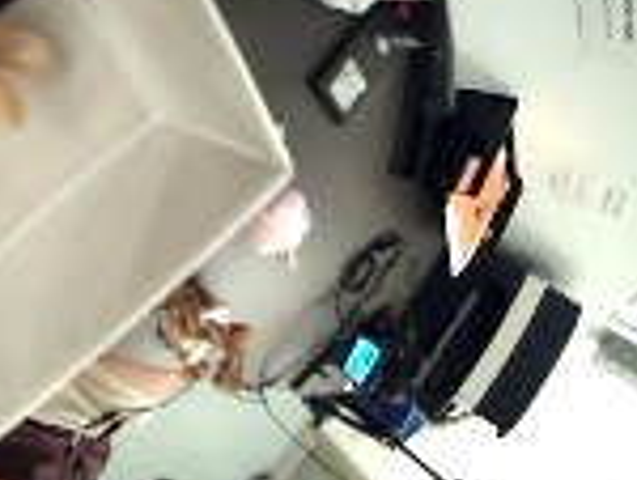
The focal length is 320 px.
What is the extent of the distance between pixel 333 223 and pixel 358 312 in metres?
0.253

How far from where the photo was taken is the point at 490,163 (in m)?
0.524

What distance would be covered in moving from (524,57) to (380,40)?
0.916ft

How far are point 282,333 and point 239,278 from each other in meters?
0.166

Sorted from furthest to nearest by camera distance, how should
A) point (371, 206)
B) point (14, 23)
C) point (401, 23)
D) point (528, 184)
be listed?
point (528, 184) → point (371, 206) → point (401, 23) → point (14, 23)

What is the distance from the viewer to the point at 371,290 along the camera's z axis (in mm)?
695

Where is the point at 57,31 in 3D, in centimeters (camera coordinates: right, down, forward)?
(-19.3, -15.6, 15.6)

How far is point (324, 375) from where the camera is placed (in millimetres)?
696

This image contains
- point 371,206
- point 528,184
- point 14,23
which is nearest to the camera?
point 14,23

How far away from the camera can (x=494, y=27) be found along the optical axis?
431mm

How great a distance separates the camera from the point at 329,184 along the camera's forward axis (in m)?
0.477

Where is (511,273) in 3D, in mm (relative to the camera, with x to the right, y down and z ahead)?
(729, 144, 1152)

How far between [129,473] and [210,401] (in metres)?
0.755

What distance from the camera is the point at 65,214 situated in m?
0.197

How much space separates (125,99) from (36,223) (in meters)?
0.131

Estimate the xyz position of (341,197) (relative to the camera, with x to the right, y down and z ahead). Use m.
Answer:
(0.038, -0.066, 0.509)

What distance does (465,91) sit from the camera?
23.71 inches

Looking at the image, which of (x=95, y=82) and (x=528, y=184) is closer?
(x=95, y=82)

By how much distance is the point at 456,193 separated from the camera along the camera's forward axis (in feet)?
1.816

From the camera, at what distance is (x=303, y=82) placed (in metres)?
0.366

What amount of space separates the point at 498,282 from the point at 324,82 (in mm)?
1098

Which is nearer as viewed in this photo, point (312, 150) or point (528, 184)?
point (312, 150)
